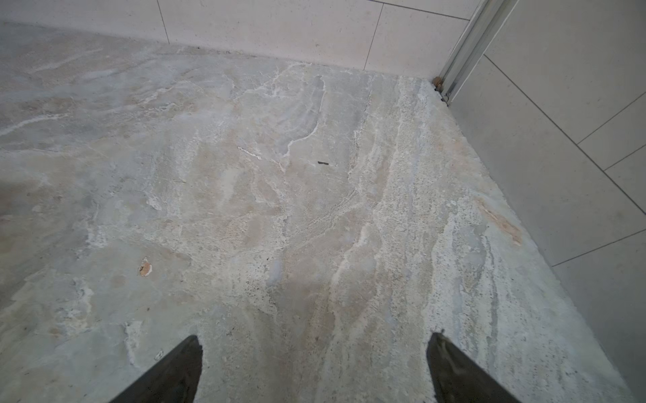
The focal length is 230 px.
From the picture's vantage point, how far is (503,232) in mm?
217

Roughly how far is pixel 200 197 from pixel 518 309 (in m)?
0.268

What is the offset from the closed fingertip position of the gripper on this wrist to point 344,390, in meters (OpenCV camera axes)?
(0.019, 0.048, 0.039)

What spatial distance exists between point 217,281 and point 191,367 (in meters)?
0.075

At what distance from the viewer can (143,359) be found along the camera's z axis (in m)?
0.128

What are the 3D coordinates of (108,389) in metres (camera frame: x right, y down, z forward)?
(-0.109, 0.089, 0.119)

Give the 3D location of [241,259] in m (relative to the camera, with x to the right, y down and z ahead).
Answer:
(-0.053, 0.034, 0.166)

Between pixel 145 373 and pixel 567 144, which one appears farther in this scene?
pixel 567 144

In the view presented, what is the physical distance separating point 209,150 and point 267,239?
10.8 cm

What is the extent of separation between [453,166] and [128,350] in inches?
12.58

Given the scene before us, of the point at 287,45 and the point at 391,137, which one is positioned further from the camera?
the point at 287,45

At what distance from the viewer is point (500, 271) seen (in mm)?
193

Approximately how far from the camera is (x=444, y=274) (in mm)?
183

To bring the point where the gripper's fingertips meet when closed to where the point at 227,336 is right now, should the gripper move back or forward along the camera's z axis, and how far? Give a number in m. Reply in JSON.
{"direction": "forward", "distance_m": 0.045}

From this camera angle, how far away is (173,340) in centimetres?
13.4

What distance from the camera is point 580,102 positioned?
0.243 m

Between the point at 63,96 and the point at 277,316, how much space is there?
0.304 metres

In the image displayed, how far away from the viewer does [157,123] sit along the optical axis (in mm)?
230

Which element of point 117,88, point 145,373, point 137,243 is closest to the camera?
point 145,373

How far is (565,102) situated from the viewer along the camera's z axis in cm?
25.5

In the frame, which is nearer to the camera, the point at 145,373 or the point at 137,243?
the point at 145,373

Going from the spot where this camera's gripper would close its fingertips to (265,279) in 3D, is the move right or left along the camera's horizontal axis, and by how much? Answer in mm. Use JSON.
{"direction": "left", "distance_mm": 33}

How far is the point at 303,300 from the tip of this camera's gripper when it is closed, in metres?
0.063

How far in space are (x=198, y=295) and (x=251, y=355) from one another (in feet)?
0.166

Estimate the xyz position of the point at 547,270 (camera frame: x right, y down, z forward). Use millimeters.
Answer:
(208, 49, 201)

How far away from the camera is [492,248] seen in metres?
0.204

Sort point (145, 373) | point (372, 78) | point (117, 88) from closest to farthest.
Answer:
point (145, 373) < point (117, 88) < point (372, 78)
